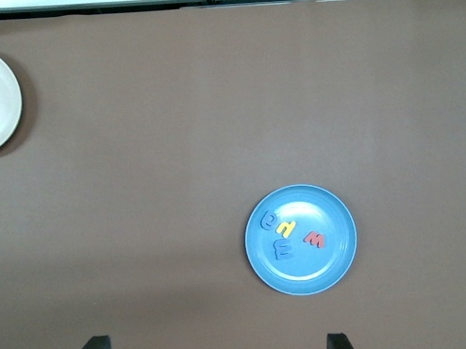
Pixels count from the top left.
**Question:** is the plate at (x=300, y=236) thinner than 300 mm across
**Answer:** Yes

**Question:** Tell me how far into the scene the plate at (x=300, y=236) sits, measured from the camera. Answer in millimetres.
**Answer:** 663

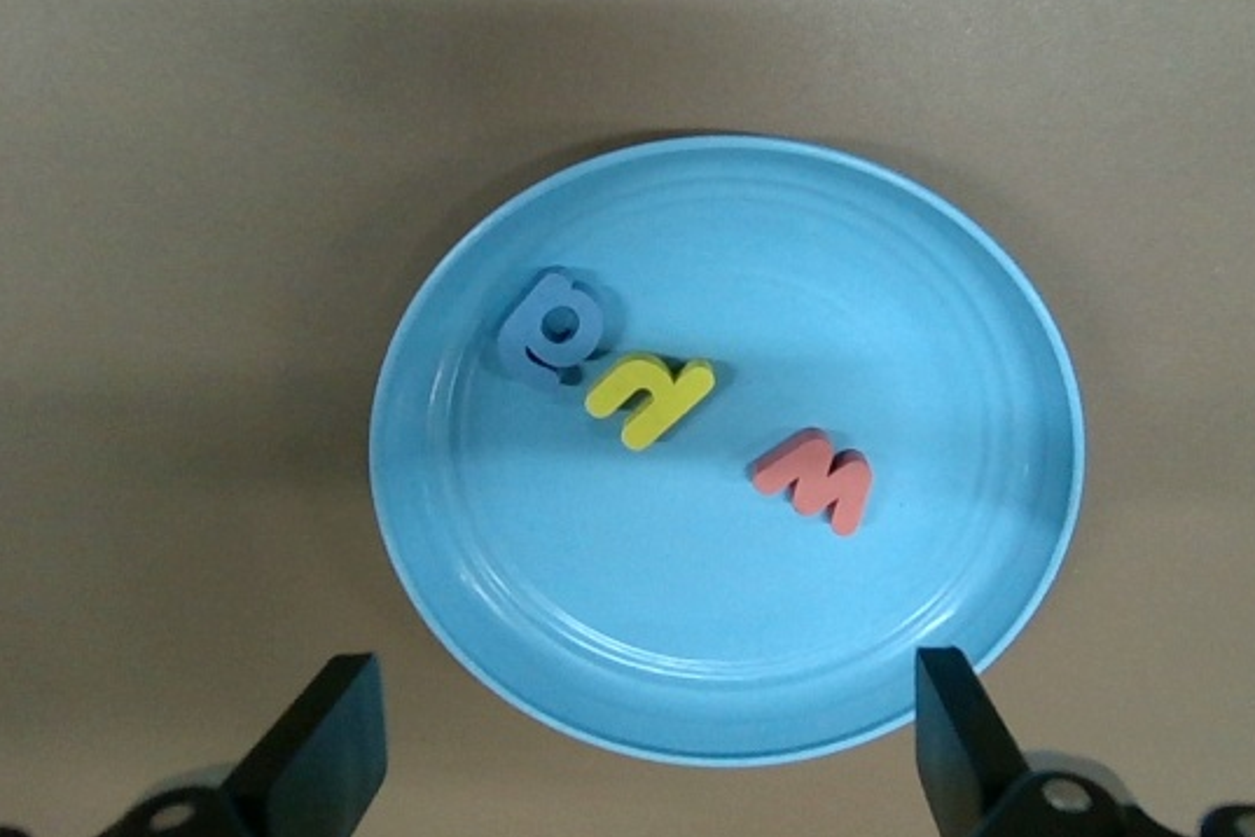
**Question:** is the blue plate at (x=650, y=604) thinner than 500 mm across
**Answer:** Yes

**Question:** Tell me how far into the scene the blue plate at (x=650, y=604) sits, measured from the camera. Answer in millimetres.
**Answer:** 285

